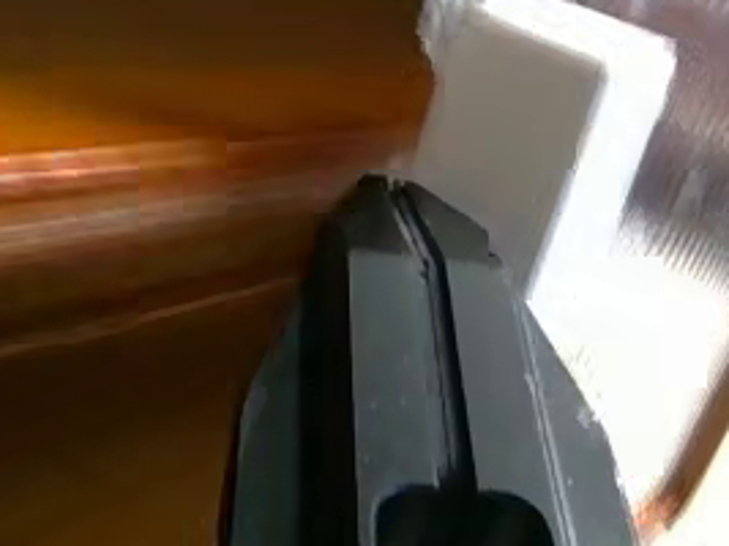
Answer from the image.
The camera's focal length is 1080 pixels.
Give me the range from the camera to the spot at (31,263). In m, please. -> Approximately 0.100m.
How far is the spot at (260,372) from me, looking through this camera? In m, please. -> 0.085m.
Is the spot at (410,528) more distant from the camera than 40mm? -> yes
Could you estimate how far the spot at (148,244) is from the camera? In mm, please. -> Looks like 105mm.
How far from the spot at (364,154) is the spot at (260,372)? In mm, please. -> ~38mm
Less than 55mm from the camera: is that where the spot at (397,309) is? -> no
